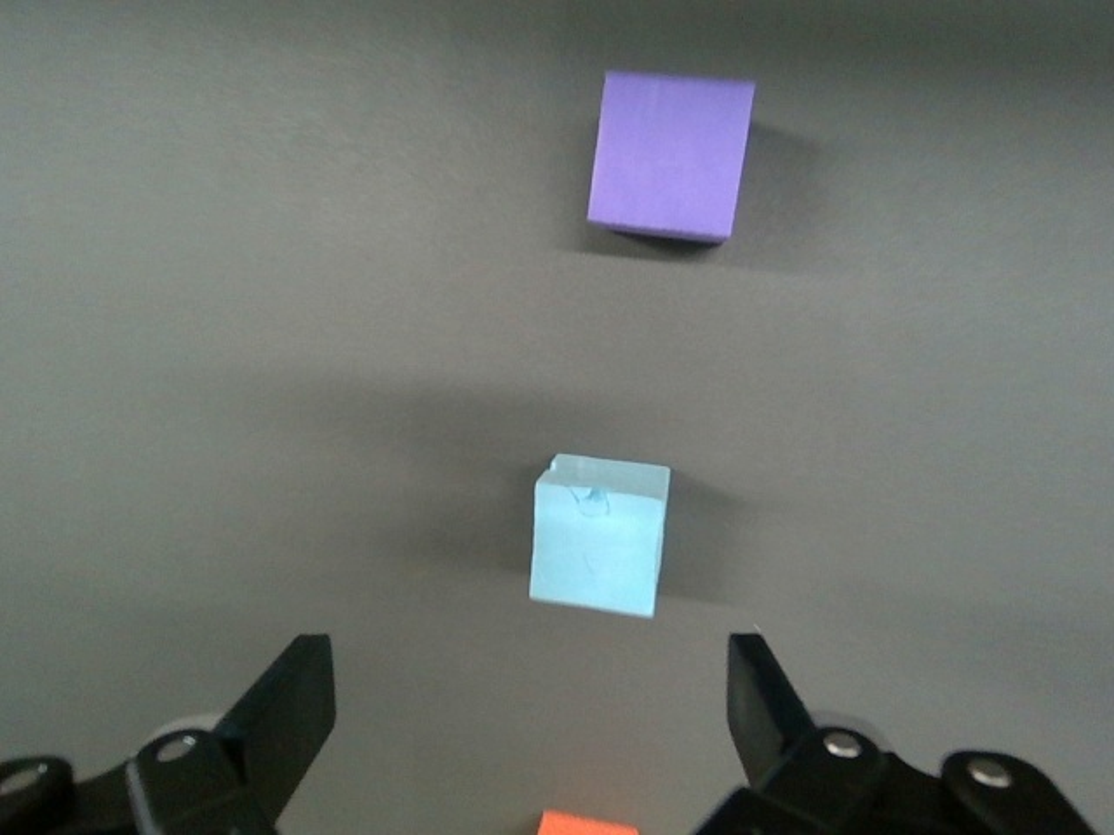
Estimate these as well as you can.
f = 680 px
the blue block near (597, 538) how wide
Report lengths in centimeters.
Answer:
~6.1 centimeters
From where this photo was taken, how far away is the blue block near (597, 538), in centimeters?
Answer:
~31.7 centimeters
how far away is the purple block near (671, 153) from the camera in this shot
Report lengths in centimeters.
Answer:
~27.6 centimeters
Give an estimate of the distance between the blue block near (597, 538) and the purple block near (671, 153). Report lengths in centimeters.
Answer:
~17.3 centimeters
